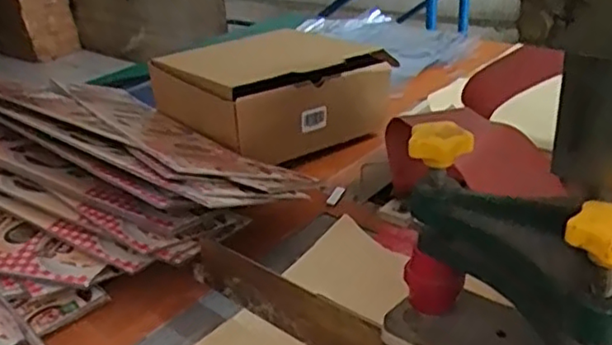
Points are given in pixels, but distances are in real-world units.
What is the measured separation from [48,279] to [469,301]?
41.8 cm

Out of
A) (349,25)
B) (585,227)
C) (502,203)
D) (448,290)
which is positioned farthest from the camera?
(349,25)

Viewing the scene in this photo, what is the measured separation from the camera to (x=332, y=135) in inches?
35.12

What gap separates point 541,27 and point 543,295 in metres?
0.140

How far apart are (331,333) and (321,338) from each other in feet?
0.051

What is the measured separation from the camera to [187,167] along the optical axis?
0.637m

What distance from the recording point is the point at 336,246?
68.4cm

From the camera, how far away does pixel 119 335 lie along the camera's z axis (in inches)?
23.61

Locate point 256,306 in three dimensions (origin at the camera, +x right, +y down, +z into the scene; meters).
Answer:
(-0.046, 0.124, 0.584)

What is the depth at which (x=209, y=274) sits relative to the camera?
0.632m

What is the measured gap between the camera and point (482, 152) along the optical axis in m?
0.616

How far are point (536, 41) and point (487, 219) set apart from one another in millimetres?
123

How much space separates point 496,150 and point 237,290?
0.287 metres

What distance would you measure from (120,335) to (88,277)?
0.229ft

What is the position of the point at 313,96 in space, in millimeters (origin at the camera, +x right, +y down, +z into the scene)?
(10, -100, 833)

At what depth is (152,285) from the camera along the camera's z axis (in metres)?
0.651

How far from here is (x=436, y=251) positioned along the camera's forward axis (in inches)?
16.06

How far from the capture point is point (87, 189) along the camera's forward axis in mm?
713

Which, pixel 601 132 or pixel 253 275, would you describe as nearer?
pixel 601 132

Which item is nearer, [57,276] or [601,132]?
[601,132]

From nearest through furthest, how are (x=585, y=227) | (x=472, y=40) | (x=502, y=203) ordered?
(x=585, y=227), (x=502, y=203), (x=472, y=40)

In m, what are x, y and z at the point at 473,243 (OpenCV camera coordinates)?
(0.102, 0.043, 0.383)

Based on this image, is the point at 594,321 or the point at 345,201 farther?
the point at 345,201
